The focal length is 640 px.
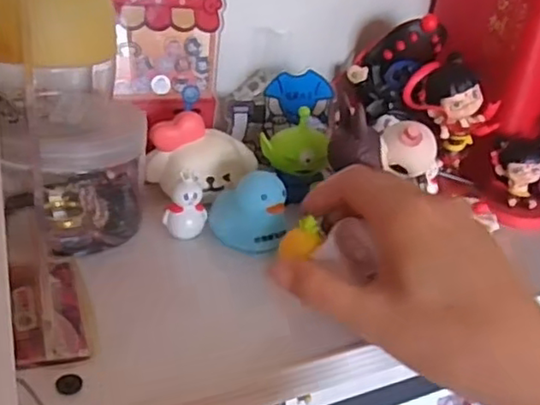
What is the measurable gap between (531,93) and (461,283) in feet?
0.81

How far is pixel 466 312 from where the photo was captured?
0.835 ft

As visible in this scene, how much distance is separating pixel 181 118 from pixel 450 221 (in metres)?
0.18

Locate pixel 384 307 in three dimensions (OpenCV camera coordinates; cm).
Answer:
(4.8, 4.5, 26.8)

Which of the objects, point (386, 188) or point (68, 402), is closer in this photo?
point (68, 402)

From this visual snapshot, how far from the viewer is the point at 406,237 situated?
0.27m

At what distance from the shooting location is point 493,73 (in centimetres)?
46.2

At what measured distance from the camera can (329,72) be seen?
0.49 meters

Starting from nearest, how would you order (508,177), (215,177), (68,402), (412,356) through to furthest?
(68,402) → (412,356) → (215,177) → (508,177)

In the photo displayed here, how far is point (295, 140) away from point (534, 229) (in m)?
0.18

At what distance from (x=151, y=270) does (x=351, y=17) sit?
26.9 centimetres

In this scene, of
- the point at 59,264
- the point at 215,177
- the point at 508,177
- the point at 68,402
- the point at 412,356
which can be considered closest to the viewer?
the point at 68,402

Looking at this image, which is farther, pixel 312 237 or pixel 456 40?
pixel 456 40

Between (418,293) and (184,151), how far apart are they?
6.97 inches

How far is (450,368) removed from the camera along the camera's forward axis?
253 millimetres

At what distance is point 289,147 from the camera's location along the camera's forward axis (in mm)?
390

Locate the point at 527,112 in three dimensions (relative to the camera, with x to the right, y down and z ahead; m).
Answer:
(0.182, -0.063, 0.458)

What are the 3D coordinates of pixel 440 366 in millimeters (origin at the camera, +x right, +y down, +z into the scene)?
(68, 66, 255)

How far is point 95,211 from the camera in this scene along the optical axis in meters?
0.34

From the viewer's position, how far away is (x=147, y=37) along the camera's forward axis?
0.39 metres

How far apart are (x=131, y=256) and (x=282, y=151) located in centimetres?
11.6

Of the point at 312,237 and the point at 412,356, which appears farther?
the point at 312,237

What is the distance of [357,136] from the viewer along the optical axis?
346 mm
